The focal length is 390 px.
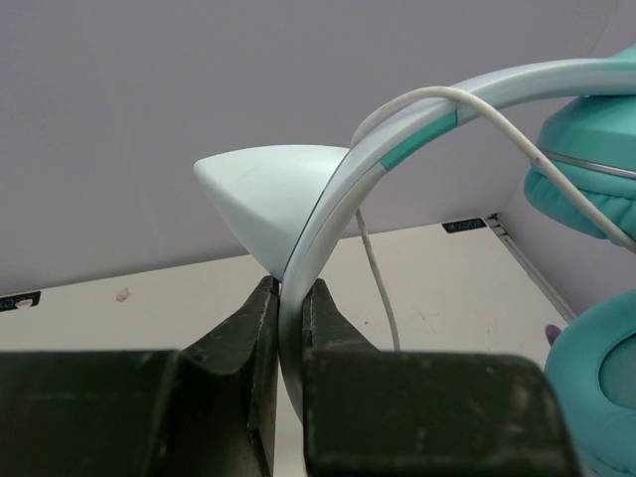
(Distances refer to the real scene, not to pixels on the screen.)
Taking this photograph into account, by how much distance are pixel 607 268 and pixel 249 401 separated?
0.90 m

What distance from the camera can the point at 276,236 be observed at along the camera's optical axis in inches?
4.68

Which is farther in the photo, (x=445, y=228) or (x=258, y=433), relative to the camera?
(x=445, y=228)

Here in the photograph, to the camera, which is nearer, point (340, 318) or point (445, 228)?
point (340, 318)

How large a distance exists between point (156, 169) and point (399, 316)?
514 mm

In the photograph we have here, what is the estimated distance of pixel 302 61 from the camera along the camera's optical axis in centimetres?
57.8

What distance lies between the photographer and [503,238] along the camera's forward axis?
939 mm

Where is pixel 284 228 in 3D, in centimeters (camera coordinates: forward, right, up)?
(11.7, -0.8, 0.4)

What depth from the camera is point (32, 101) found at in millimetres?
521

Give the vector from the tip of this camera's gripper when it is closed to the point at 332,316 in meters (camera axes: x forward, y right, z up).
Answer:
(-0.046, 0.011, -0.003)

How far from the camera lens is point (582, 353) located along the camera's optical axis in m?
0.16

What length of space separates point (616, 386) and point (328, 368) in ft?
0.55

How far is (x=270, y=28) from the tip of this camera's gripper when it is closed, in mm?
495

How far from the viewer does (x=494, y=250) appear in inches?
34.87

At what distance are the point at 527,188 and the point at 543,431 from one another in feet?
0.36

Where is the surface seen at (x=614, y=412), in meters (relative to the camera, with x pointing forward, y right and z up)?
(0.142, 0.111, -0.063)

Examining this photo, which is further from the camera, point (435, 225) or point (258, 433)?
point (435, 225)

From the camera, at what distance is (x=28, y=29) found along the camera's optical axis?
463 mm

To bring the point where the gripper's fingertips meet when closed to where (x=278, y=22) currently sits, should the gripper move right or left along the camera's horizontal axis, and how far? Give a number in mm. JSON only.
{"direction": "left", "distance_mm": 38}

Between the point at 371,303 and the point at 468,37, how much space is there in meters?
0.49

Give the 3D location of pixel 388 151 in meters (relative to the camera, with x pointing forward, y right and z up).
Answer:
(0.104, 0.021, 0.024)

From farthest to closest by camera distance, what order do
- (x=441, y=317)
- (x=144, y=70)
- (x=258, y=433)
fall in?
(x=441, y=317)
(x=144, y=70)
(x=258, y=433)

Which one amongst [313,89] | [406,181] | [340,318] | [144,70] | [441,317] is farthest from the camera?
[406,181]

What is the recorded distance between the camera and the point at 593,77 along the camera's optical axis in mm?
96

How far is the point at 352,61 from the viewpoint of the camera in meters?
0.60

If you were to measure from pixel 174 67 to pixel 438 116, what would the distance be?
1.746ft

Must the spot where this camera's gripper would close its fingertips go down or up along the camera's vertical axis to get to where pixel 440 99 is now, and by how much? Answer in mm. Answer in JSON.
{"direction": "up", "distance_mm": 54}
